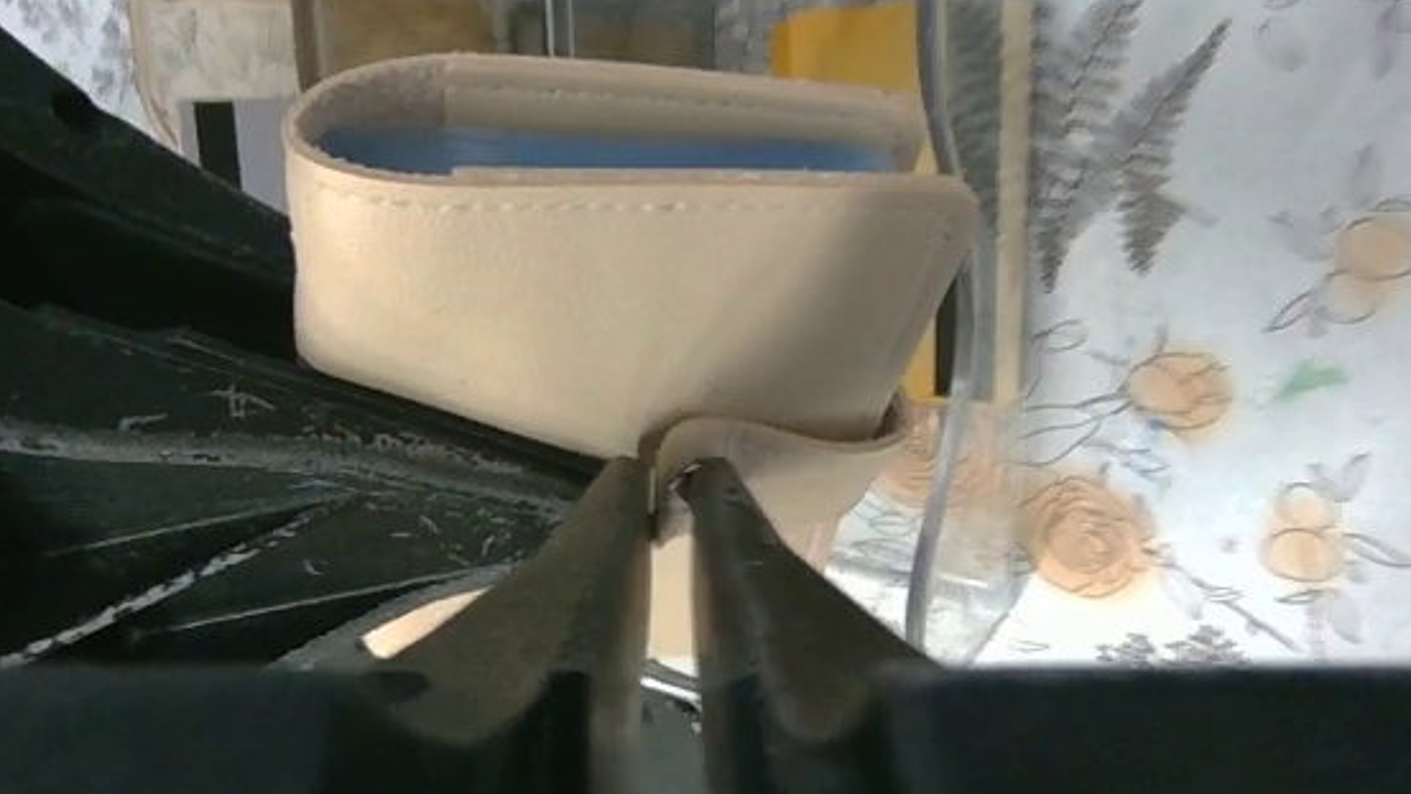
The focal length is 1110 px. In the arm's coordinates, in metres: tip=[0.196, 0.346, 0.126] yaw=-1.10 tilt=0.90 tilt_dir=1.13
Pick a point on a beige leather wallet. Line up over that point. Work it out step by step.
Beige leather wallet: pixel (626, 310)
Going straight down, the gripper lands at: (997, 342)
Gap right in the picture ≈ 0.005 m, ignoring height (the point only appears left of the landing spot because of the viewpoint)
Gap up in the picture ≈ 0.025 m
Picture right, in the arm's axes = (cos(yaw), sin(yaw)) = (cos(-1.10), sin(-1.10)) = (0.454, -0.891)
Picture up, in the arm's axes = (-sin(yaw), cos(yaw)) = (0.891, 0.454)
Move = gap right · picture right + gap up · picture up = 0.005 · (0.454, -0.891) + 0.025 · (0.891, 0.454) = (0.025, 0.007) m
Goal = tip + move = (0.196, 0.346) + (0.025, 0.007) = (0.221, 0.353) m
Distance to move = √(0.025² + 0.007²) = 0.026 m
Already lined up (within 0.02 m)? 0.026 ≥ 0.02, so no
